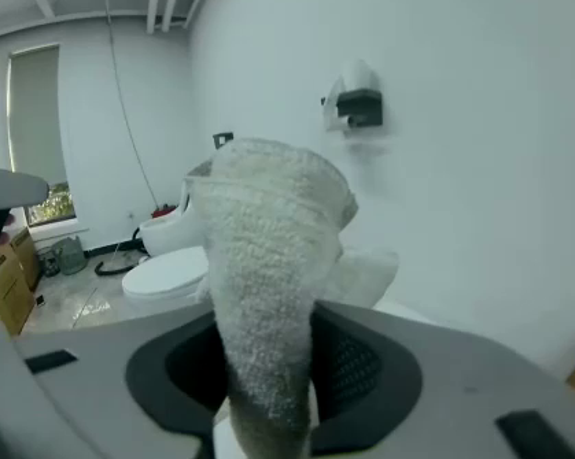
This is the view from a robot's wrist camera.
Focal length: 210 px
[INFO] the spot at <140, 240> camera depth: 81.3in
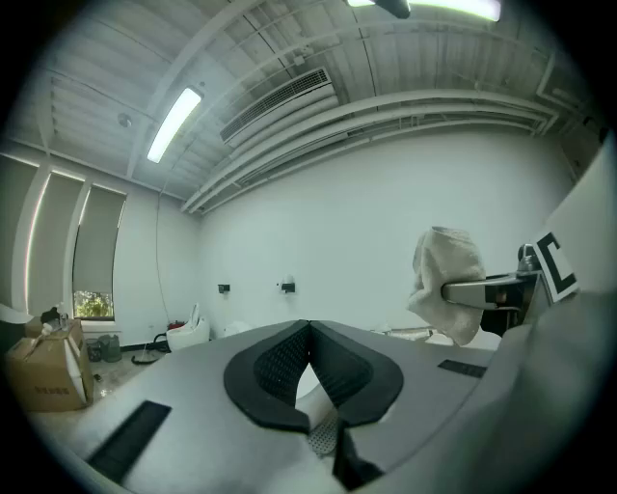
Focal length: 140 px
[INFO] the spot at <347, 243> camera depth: 54.5in
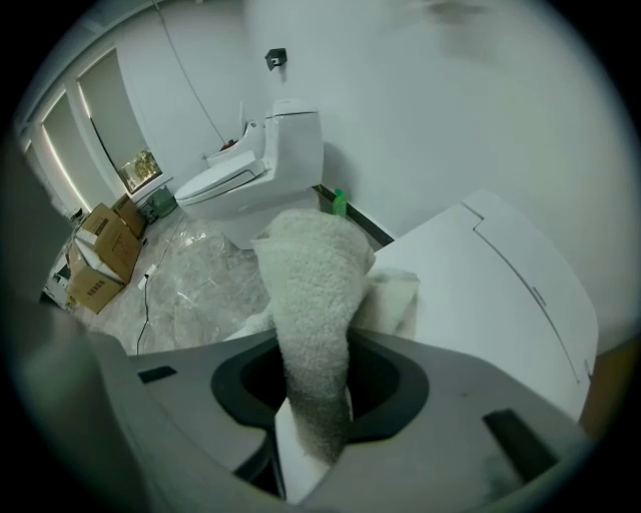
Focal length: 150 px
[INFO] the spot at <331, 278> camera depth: 3.1in
